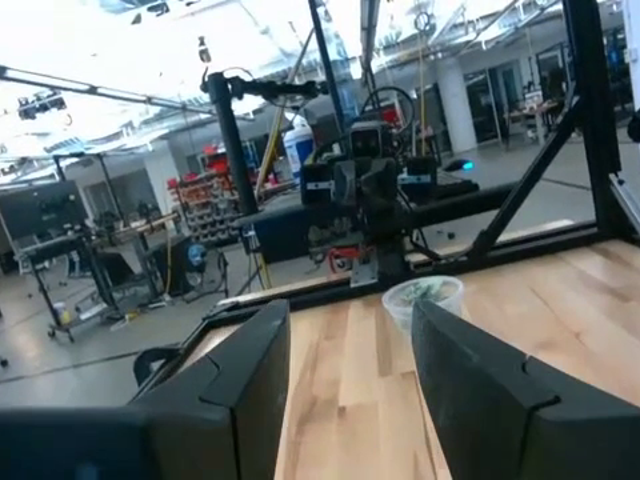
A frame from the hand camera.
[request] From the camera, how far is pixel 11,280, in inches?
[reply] About 171.9 inches from the camera.
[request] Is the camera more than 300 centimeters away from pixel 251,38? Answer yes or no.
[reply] Yes
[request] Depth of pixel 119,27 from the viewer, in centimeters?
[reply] That's 401.4 centimeters.
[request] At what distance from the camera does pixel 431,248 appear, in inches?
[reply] Close to 28.6 inches.
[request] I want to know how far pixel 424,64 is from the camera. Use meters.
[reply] Depth: 4.218 meters.
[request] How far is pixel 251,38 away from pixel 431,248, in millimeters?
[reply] Straight line: 4256 millimeters.
